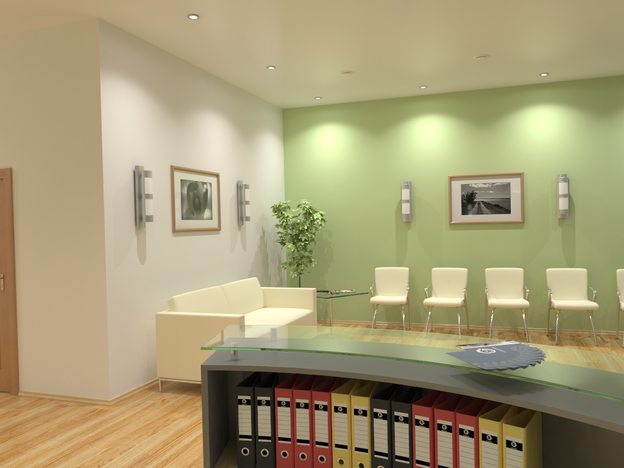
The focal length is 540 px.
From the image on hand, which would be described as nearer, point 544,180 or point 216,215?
point 216,215

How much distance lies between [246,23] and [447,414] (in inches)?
165

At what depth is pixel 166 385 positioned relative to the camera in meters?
5.25

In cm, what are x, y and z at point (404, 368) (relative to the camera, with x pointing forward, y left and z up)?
(171, -29, -42)

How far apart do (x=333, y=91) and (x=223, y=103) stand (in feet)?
5.28

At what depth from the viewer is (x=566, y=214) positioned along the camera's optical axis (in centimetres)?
715

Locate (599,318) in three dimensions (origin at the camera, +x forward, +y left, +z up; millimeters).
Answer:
(7080, -3764, -1106)

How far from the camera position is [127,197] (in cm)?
496

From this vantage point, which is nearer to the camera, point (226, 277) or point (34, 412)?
point (34, 412)

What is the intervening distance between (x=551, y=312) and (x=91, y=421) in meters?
5.82

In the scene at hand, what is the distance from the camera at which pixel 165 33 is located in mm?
5066

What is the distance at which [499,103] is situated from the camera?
7.42 metres

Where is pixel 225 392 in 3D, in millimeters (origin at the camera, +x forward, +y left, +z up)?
(2039, 328, -597)

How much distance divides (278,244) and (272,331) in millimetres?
6227

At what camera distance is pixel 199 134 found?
20.2 ft

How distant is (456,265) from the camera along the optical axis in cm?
767

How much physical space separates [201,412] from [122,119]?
2.68m

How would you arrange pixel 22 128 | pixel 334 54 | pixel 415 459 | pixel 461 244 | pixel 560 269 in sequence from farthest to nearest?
pixel 461 244 > pixel 560 269 > pixel 334 54 > pixel 22 128 > pixel 415 459

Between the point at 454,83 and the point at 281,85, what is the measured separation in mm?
2273

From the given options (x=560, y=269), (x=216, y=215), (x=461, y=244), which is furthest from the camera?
(x=461, y=244)

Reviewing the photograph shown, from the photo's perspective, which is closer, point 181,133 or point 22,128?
point 22,128

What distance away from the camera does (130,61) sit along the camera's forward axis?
5.02 meters

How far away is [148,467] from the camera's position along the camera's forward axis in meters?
3.46
